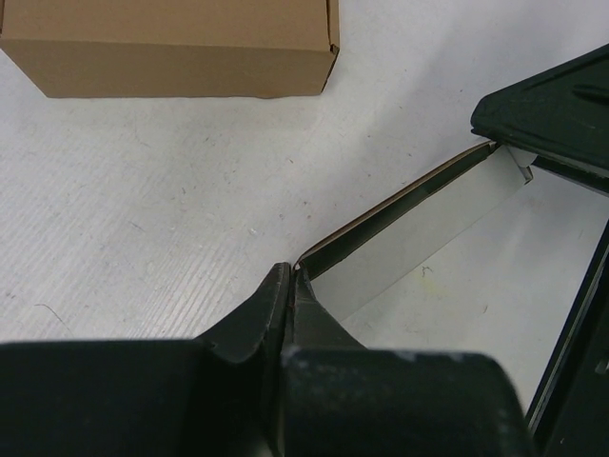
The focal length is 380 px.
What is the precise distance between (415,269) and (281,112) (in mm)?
139

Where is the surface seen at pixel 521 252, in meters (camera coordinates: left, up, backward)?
(-0.155, -0.014, -0.262)

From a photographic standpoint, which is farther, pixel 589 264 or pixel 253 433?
pixel 589 264

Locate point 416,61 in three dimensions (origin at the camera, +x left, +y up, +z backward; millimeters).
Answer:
(-84, 127, -275)

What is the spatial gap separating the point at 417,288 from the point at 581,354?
0.413 ft

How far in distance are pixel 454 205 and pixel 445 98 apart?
0.14 meters

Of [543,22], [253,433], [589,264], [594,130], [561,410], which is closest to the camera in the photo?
[253,433]

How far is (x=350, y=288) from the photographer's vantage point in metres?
0.15

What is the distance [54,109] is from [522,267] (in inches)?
12.97

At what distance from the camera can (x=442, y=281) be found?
25.1cm

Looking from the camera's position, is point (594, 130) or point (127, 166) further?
point (127, 166)

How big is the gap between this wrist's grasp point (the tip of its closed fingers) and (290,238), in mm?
93

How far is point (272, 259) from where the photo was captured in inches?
9.37

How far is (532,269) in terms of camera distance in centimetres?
26.2

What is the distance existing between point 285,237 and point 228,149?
0.227ft

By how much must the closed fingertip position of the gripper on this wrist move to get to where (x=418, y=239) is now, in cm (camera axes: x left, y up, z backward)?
(-5.6, 1.4, -1.5)

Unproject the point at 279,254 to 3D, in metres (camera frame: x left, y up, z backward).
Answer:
(0.015, -0.014, -0.239)

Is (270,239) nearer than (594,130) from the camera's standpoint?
No

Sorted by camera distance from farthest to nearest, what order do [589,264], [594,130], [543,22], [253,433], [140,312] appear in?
[543,22]
[589,264]
[140,312]
[594,130]
[253,433]

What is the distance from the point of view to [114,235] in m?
0.23

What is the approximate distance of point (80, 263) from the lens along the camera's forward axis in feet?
0.73

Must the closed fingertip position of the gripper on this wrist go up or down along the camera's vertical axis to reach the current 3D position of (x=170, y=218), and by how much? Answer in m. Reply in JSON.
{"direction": "up", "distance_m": 0.026}

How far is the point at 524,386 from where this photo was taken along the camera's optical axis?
0.812 ft

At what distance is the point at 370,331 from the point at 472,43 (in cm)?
23.1

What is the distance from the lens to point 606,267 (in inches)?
10.58

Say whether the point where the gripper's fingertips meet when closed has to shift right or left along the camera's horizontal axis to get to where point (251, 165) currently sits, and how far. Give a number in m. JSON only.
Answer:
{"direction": "left", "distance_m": 0.028}

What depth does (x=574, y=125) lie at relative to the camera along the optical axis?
133mm
